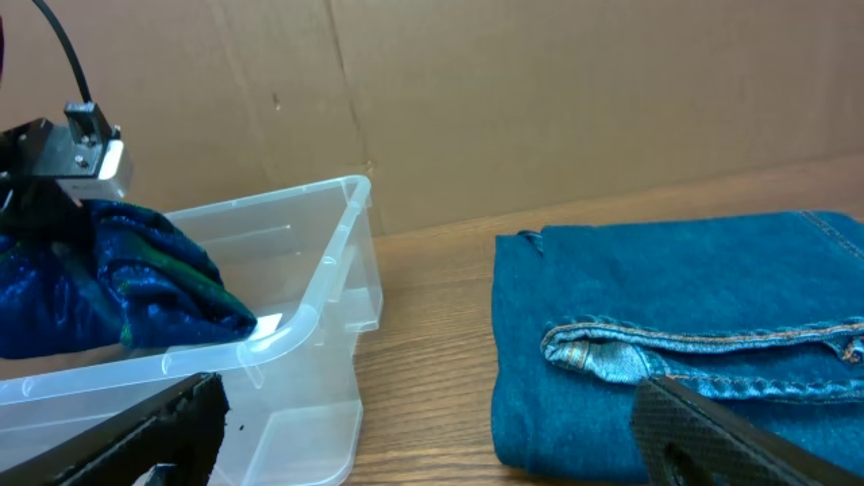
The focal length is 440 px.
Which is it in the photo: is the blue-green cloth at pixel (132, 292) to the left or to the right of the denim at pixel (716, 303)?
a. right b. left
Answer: b.
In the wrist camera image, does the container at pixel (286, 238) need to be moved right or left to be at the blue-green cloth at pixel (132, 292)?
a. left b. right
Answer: a.
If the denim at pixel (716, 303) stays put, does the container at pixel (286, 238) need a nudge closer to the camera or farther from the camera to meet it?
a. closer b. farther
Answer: a.
